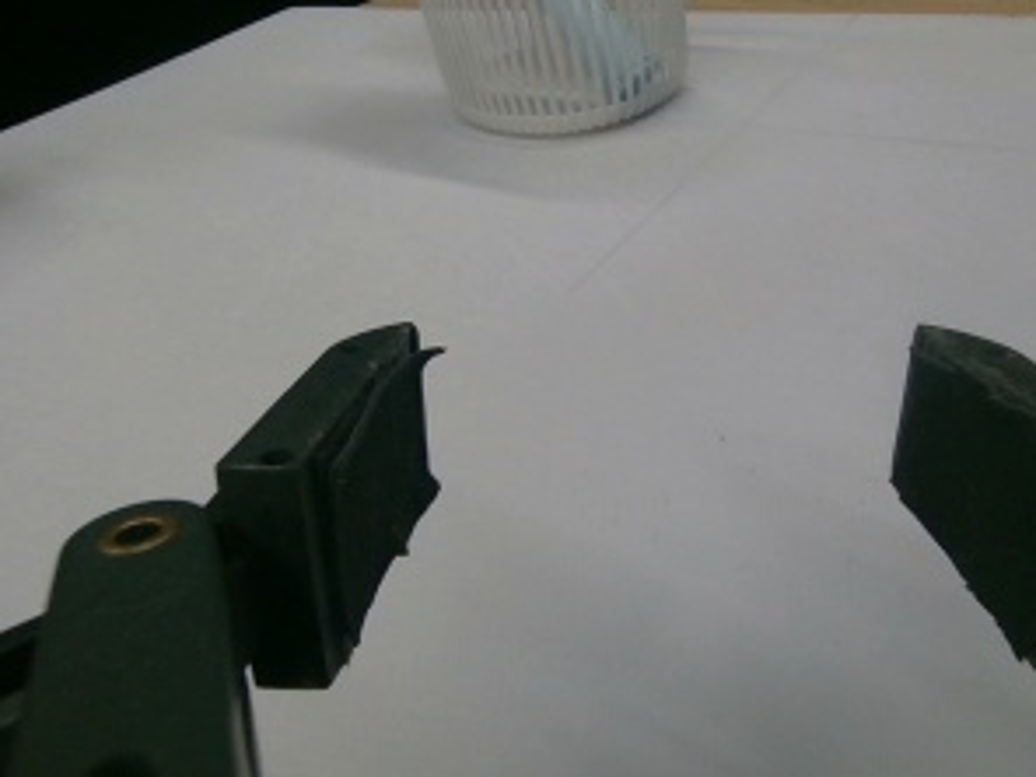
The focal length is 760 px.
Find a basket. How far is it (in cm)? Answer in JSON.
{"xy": [554, 12], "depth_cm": 31.1}
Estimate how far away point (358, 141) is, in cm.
39.4
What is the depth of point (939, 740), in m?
0.130
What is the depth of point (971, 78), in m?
0.328
